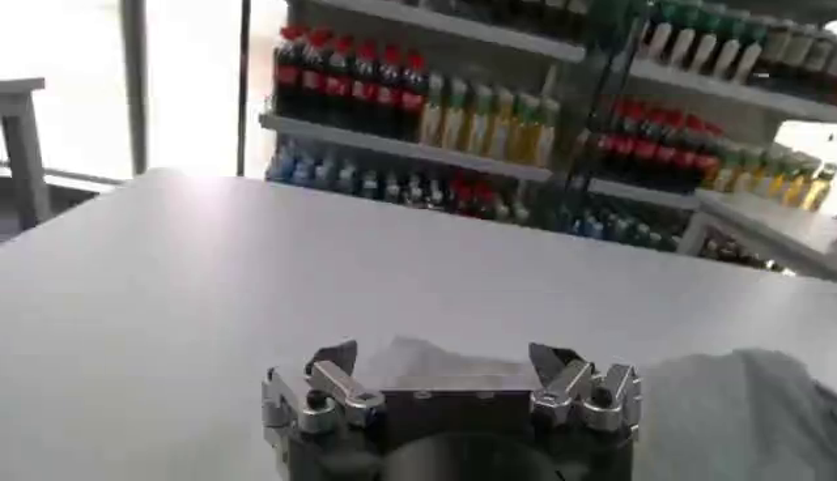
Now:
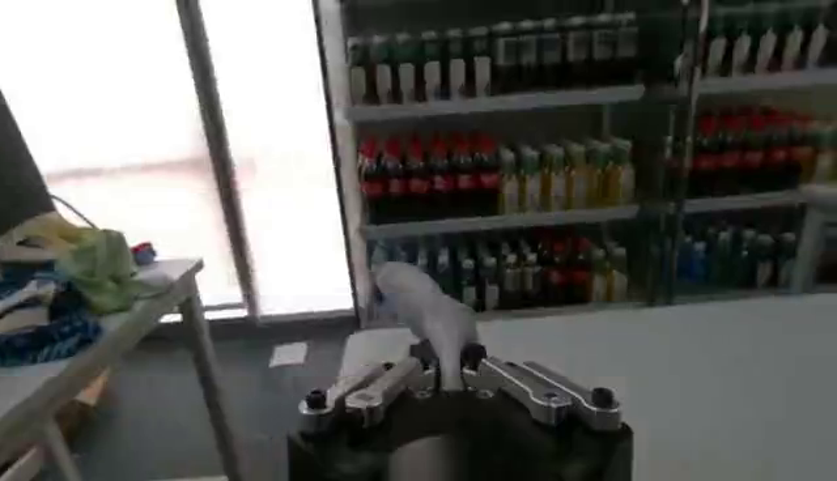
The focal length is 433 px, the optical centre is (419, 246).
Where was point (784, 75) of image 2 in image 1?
[712, 81]
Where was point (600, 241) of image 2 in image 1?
[507, 198]
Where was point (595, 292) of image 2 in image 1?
hidden
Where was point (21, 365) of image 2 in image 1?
out of view
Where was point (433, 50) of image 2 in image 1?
out of view
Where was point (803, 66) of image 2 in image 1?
[731, 78]
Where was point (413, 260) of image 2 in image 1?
[316, 169]
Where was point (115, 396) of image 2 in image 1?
out of view
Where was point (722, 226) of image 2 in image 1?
[622, 215]
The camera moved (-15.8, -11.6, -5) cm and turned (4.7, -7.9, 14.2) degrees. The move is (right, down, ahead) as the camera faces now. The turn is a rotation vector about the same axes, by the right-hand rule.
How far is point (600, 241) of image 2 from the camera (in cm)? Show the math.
Same point in image 1: (507, 198)
Lens distortion: small
With the camera's turn undone = (507, 198) rotated by (-4.7, 7.9, -14.2) degrees = (559, 204)
Shift in x = 559 - 600 = -41 px
Pixels from centre = 559 - 419 = 140 px
Depth = (focal length * move right - pixels from centre * move ahead) / shift = (433 * (-15.8) - 140 * (-5)) / (-41) = (-6841.4 - (-700)) / (-41) = -6141.4 / (-41) = 149.8 cm
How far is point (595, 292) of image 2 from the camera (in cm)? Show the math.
Same point in image 1: hidden, so can't triangulate
Depth by eye ~ 144.0 cm
